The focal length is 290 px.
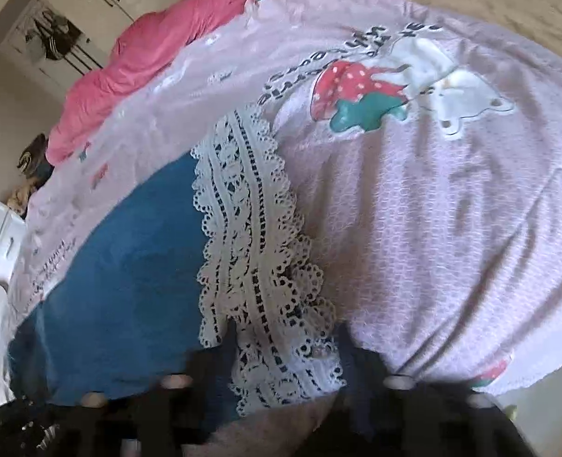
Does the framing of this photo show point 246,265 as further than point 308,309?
Yes

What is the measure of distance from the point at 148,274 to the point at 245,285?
0.10 meters

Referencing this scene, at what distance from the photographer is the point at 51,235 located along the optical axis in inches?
18.80

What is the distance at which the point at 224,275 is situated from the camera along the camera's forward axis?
0.17m

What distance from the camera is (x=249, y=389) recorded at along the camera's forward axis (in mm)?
127

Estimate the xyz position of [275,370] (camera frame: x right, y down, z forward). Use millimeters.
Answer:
(-3, 68, 125)

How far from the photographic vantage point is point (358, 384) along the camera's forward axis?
7.6 centimetres

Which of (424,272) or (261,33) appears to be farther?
(261,33)

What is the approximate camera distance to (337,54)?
0.26m

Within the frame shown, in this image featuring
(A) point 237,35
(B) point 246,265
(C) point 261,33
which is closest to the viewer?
(B) point 246,265

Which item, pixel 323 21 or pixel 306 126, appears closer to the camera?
pixel 306 126

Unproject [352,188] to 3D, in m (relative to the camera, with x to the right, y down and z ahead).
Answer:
(0.039, -0.023, 0.155)

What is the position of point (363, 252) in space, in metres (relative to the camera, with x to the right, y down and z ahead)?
(0.041, 0.011, 0.137)

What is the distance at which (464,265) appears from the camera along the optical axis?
0.379ft

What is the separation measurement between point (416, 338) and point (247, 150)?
162 millimetres

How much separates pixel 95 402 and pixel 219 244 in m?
0.13

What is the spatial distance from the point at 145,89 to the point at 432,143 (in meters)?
0.68

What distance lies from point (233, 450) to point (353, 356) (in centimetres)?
12.7

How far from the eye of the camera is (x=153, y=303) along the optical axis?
7.54 inches

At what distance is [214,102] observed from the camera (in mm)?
341

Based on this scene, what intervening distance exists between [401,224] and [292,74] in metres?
0.22

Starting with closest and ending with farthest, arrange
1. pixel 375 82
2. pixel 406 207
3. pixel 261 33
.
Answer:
pixel 406 207, pixel 375 82, pixel 261 33

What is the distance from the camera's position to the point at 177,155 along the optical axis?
1.051ft
